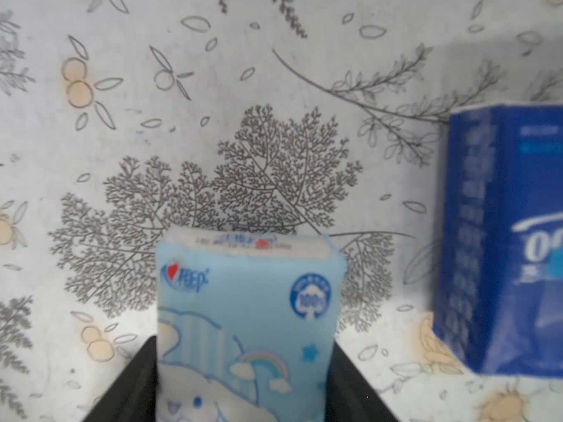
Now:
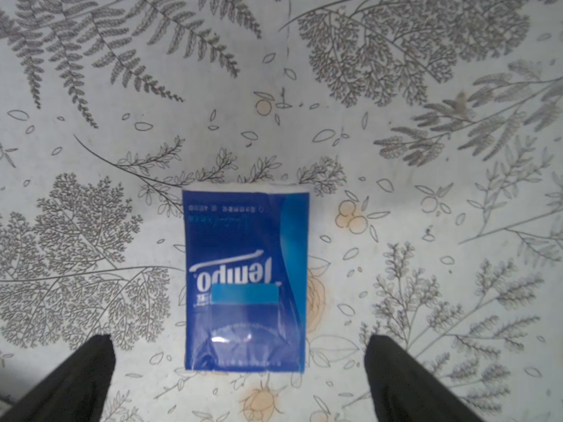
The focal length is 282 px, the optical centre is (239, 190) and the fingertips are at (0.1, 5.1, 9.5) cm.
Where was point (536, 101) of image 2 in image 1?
out of view
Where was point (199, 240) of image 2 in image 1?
[535, 181]
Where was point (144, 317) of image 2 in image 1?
[354, 299]
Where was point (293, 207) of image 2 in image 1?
out of view
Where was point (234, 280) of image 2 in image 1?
out of view
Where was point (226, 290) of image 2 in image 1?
out of view
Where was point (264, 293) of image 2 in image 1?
out of view
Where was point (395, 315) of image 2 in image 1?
out of view
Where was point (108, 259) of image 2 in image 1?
[311, 224]
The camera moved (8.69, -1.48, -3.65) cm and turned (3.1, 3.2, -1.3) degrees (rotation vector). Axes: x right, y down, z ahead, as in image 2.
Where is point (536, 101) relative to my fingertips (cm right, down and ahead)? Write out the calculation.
Match in image 1: out of view, so can't triangulate
Depth by eye ≈ 13.7 cm
Right of the camera ≈ 14.5 cm
Down from the camera ≈ -4.1 cm
Offset = (right, down, depth) − fingertips = (14.5, -4.1, 13.7) − (0.1, 5.1, 9.5) = (14.4, -9.2, 4.2) cm
Between the fingers? no
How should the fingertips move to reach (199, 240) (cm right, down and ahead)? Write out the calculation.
Match in image 1: (535, 181)
Lens distortion: small
Without the rotation = (535, 181) rotated by (-3.1, -3.2, 1.3) degrees = (504, 203)
Shift in x = 504 − 199 = 305 px
Pixels from centre = 504 − 239 = 265 px
Depth = (focal length × move right − pixels from centre × move ahead) ÷ shift = (282 × 8.69 − 265 × (-3.65)) ÷ 305 = (2450.58 − (-967.25)) ÷ 305 = 3417.83 ÷ 305 = 11.2 cm
Right of the camera ≈ -1.6 cm
Down from the camera ≈ 1.8 cm
Offset = (right, down, depth) − fingertips = (-1.6, 1.8, 11.2) − (0.1, 5.1, 9.5) = (-1.7, -3.3, 1.7) cm
Between the fingers? no
